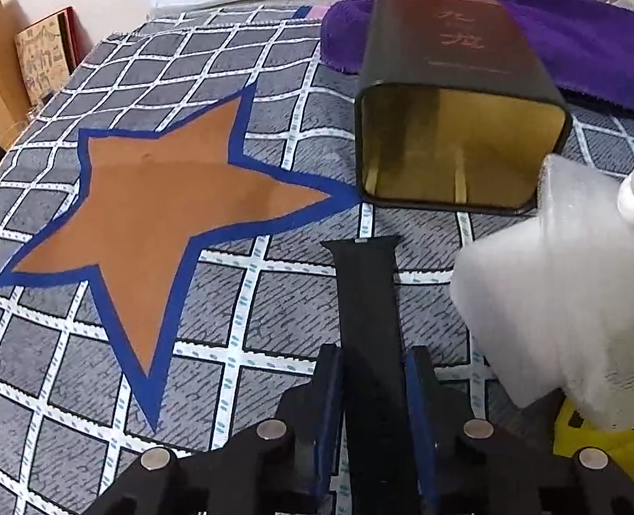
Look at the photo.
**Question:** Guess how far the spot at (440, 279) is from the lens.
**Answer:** around 13.9cm

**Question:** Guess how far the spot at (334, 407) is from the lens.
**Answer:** around 9.2cm

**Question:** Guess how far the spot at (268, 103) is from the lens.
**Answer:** around 21.2cm

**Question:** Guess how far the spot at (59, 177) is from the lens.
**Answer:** around 19.6cm

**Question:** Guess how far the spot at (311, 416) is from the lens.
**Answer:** around 8.4cm

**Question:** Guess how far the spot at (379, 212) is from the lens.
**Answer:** around 16.0cm

